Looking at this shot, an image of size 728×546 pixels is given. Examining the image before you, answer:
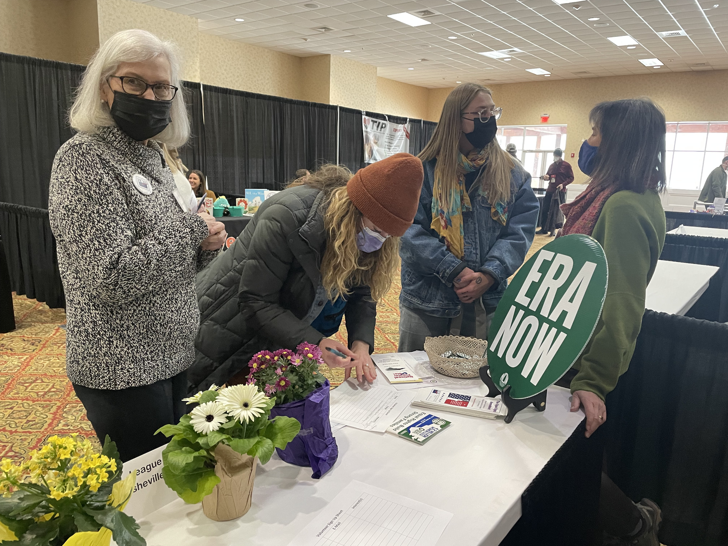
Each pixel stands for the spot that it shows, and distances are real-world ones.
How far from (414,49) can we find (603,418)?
1045 cm

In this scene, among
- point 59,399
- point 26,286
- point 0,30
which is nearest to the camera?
point 59,399

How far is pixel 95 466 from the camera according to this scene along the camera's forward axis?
24.6 inches

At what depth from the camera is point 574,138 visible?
46.2 ft

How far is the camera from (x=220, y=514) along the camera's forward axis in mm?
849

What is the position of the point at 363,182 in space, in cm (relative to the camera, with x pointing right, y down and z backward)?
(0, -22, -125)

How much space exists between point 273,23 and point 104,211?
884 cm

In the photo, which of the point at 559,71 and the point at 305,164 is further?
the point at 559,71

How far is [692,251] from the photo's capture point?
372cm

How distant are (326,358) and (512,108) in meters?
15.2

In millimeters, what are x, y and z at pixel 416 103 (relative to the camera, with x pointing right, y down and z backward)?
(1708, -5468, -16406)

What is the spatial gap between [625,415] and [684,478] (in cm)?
23

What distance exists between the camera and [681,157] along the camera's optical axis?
527 inches

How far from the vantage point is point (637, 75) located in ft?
42.2

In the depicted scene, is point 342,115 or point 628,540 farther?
point 342,115

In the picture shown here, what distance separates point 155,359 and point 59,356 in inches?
118

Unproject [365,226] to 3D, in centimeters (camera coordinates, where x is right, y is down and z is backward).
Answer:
(0, -12, -134)

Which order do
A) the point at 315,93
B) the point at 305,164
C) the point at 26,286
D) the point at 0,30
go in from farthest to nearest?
the point at 315,93, the point at 305,164, the point at 0,30, the point at 26,286

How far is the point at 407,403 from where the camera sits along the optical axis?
4.28ft

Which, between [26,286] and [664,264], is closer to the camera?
[664,264]

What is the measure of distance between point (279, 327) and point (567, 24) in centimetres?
881

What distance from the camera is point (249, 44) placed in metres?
10.7

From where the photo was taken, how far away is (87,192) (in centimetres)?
103
